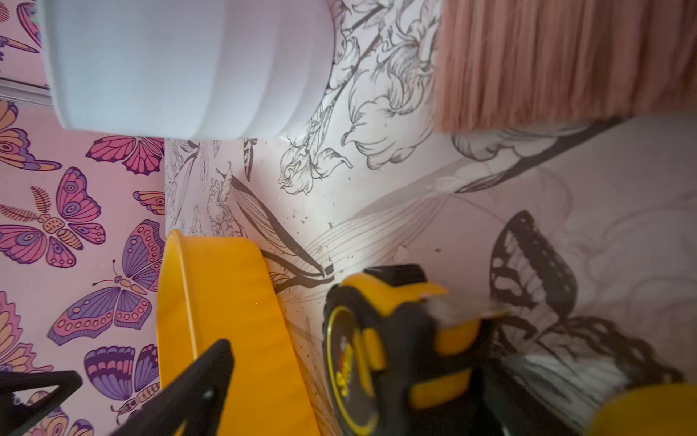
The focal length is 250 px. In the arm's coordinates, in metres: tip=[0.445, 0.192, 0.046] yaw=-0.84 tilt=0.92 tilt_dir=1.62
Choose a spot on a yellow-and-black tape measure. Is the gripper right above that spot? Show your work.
Yellow-and-black tape measure: at (376, 340)
Where the gripper would land: (344, 353)
Gap right in the image ≈ 0.023 m
Gap up in the image ≈ 0.014 m
Image right, in the arm's axes = (cos(yaw), sin(yaw)) = (cos(-0.84), sin(-0.84)) = (0.667, -0.745)
Image up, in the arm's axes = (-sin(yaw), cos(yaw)) = (0.745, 0.667)
Move = gap right × image right + gap up × image up = 0.023 × (0.667, -0.745) + 0.014 × (0.745, 0.667) = (0.026, -0.008) m
Target = tip + move = (0.445, 0.192) + (0.026, -0.008) = (0.471, 0.184) m
Length of the move = √(0.026² + (-0.008)²) = 0.027 m
Lined up (within 0.02 m)? 0.027 ≥ 0.02, so no
